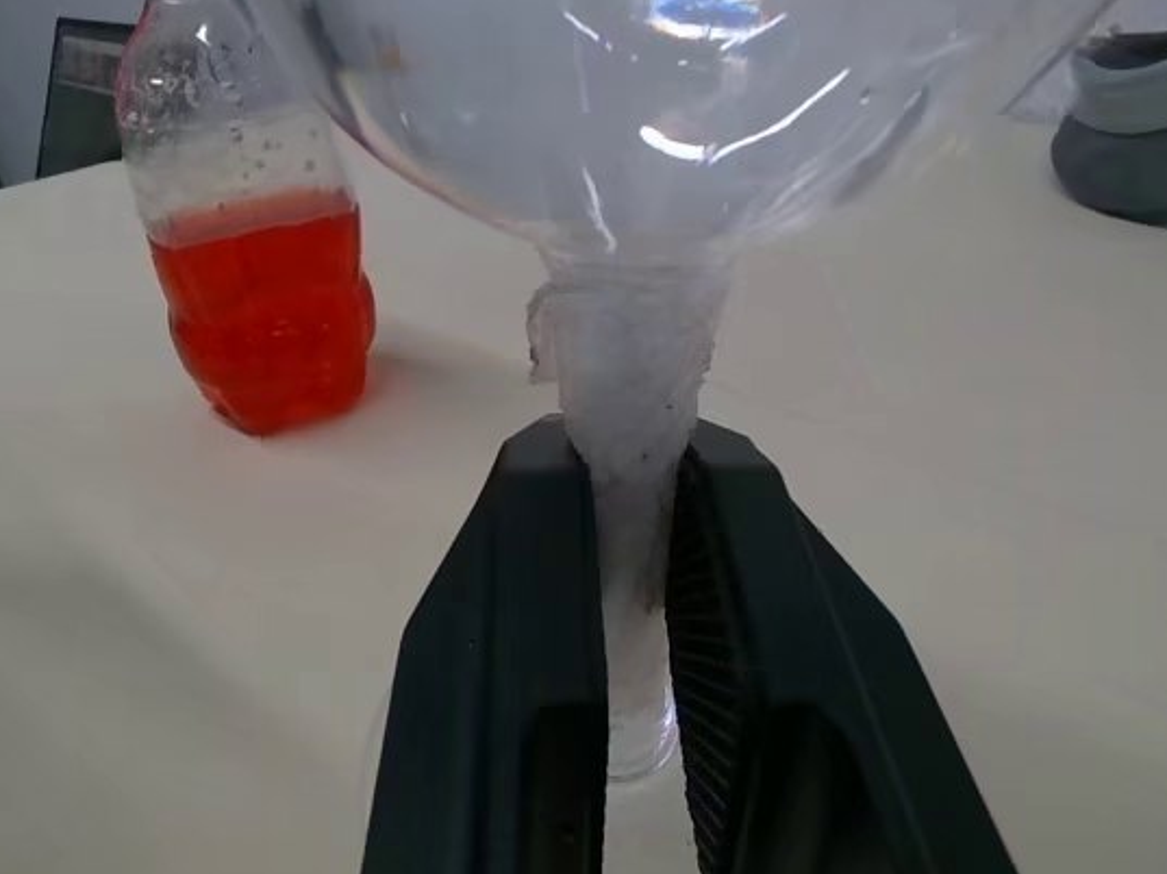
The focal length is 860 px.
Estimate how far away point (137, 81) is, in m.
0.239
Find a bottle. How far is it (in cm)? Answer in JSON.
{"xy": [242, 190], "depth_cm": 24.9}
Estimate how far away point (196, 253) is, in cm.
25.2
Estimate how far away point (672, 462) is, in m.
0.081
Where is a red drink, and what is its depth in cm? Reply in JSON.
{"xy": [270, 303], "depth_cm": 26.1}
